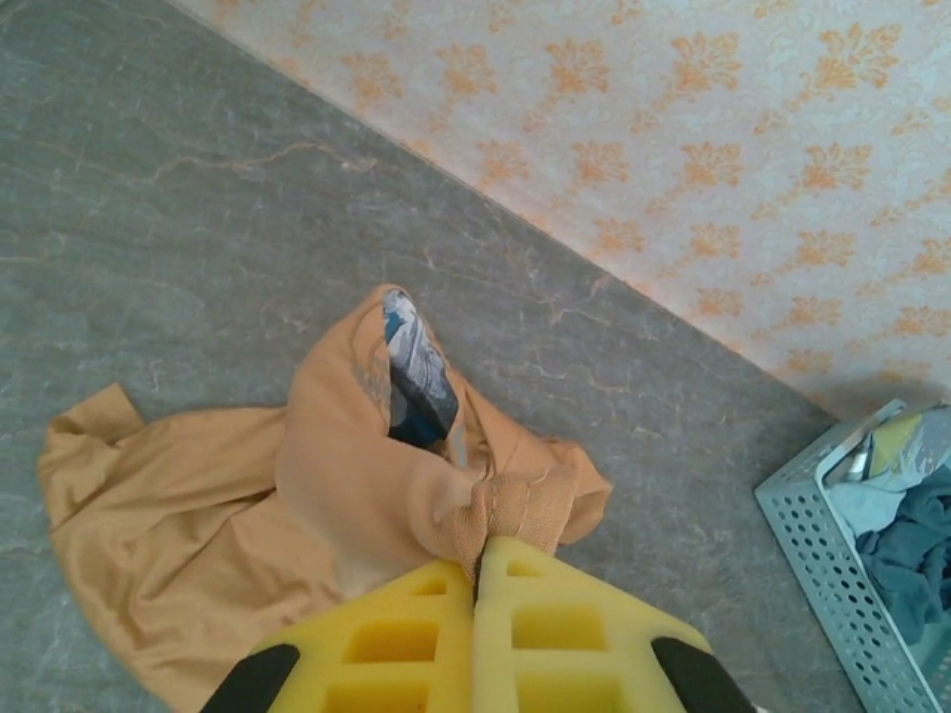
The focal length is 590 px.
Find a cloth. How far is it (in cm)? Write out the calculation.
Position in the image: (186, 553)
Endpoints: (70, 585), (485, 399)
Size in the image = √((485 − 70)² + (585 − 399)²) = 455 px
Physical size ≈ 29.8 cm
Distance = focal length × physical size / size in the image = 590 × 29.8 / 455 = 38.6 cm
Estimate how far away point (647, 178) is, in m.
0.532
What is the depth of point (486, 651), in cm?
6.1
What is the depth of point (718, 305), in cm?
64.5
